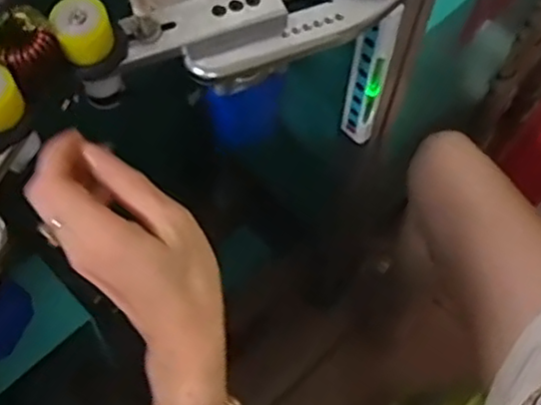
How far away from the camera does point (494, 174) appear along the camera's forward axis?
0.713m

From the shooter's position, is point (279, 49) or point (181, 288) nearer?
point (181, 288)

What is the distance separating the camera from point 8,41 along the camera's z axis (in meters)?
0.407

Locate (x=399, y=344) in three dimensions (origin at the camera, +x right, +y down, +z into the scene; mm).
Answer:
(233, 257, 1195)

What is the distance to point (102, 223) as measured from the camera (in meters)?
0.347

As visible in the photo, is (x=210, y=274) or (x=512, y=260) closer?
(x=210, y=274)

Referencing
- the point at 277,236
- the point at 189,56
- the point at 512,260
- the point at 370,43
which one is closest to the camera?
the point at 189,56

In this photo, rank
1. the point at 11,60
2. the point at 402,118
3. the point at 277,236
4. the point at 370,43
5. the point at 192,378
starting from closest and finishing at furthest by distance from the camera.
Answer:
the point at 192,378 → the point at 11,60 → the point at 370,43 → the point at 402,118 → the point at 277,236

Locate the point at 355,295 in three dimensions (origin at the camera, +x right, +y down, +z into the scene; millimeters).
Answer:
(152, 167, 1186)

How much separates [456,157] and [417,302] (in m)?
0.507

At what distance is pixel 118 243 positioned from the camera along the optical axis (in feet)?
1.139

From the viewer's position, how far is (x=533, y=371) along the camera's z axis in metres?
0.605

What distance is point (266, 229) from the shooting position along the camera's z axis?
109.9cm

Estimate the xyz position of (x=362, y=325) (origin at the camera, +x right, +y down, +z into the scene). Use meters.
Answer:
(0.166, 0.223, 1.195)

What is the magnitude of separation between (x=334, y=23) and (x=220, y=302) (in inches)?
8.38

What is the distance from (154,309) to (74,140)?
0.342 feet

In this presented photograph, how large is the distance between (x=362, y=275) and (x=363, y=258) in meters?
0.035

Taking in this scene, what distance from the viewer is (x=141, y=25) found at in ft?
1.427

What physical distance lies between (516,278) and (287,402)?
0.506 metres

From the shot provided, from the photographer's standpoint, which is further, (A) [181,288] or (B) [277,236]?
(B) [277,236]

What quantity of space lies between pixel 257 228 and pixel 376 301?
0.270 metres

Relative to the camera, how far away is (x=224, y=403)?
362 millimetres

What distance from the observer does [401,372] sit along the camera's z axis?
3.751 ft
